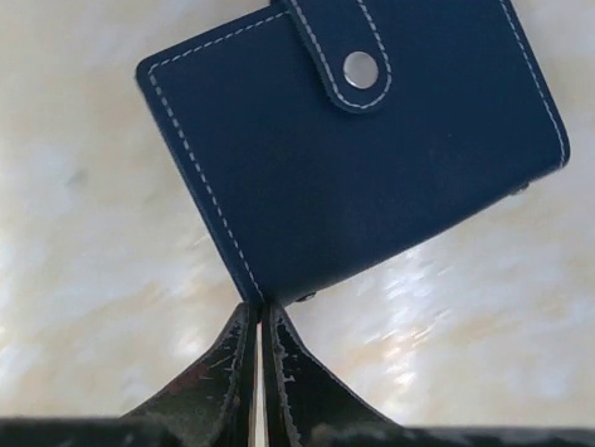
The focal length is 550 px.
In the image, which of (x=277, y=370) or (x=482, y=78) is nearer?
(x=277, y=370)

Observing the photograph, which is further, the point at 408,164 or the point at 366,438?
the point at 408,164

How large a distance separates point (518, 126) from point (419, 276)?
5.9cm

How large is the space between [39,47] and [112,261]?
0.074 m

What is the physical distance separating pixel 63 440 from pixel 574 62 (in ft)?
0.608

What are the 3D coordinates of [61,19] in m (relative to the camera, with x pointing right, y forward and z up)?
(-0.075, 0.171, 0.065)

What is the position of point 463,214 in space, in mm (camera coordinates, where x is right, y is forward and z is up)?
(46, 153, 2)

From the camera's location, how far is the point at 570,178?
0.593 feet

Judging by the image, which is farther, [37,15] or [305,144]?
[37,15]

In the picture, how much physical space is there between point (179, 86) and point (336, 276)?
6.3 cm

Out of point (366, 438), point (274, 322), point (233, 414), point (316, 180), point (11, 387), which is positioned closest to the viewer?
point (366, 438)

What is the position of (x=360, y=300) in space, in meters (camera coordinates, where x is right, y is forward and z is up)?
(0.022, 0.189, -0.027)

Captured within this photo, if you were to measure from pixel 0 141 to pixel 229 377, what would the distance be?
0.135 m

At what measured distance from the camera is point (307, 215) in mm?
143

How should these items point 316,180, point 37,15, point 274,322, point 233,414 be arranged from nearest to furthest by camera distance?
point 233,414, point 274,322, point 316,180, point 37,15

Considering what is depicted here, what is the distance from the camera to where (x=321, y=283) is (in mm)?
145

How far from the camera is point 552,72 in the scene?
0.175 meters

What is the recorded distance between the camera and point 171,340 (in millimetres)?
192

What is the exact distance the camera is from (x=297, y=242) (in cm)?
14.2

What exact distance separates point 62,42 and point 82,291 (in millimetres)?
84

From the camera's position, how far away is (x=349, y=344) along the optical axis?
19.2cm

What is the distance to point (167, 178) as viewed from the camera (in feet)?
0.593

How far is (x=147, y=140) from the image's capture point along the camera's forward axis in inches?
7.03
